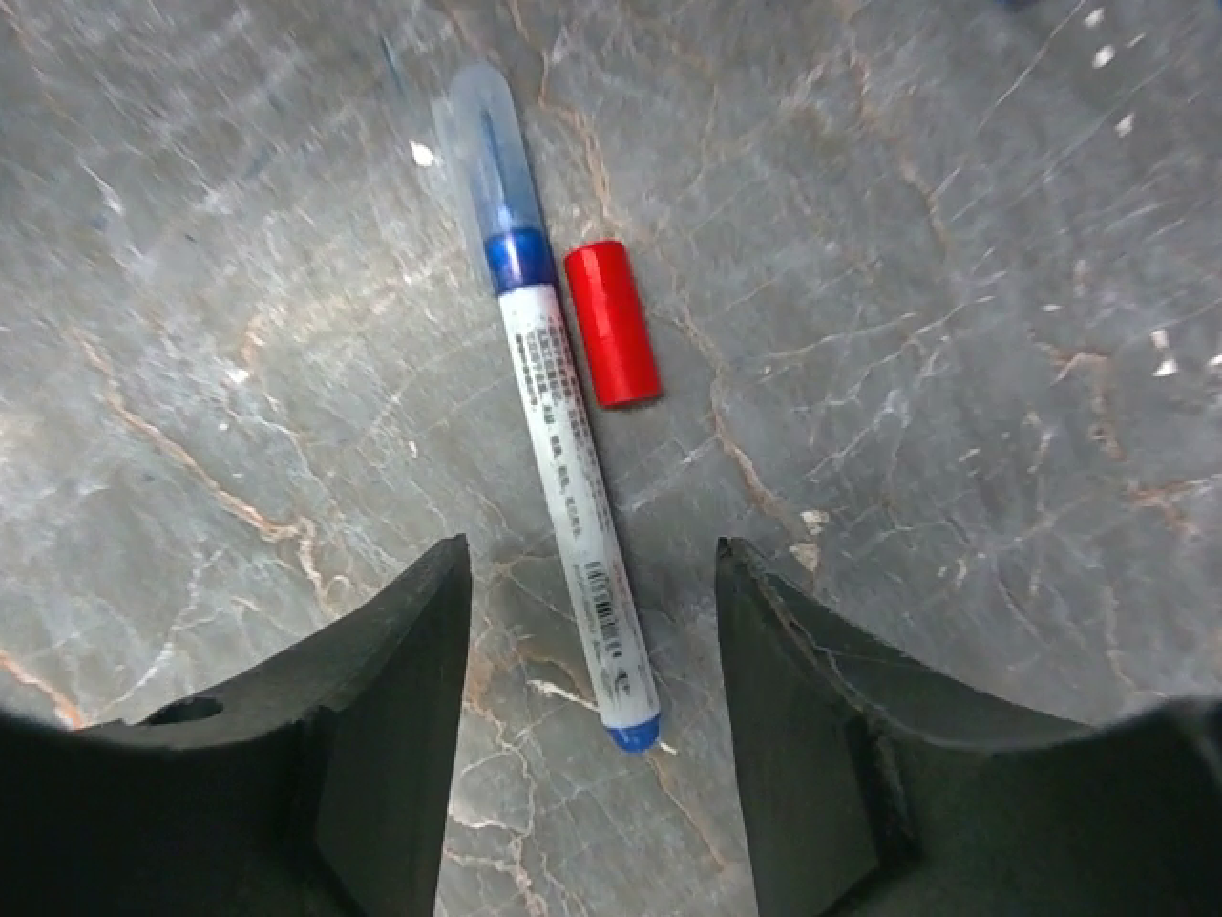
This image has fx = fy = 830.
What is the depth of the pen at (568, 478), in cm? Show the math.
True size ≈ 13.5 cm
Edges: (464, 70), (638, 751)
Apparent size = √((638 − 464)² + (751 − 70)²) = 703 px
Distance = focal length × true size / apparent size = 830 × 13.5 / 703 = 15.9 cm
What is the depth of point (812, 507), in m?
0.165
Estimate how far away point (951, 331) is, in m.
0.161
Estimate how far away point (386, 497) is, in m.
0.170
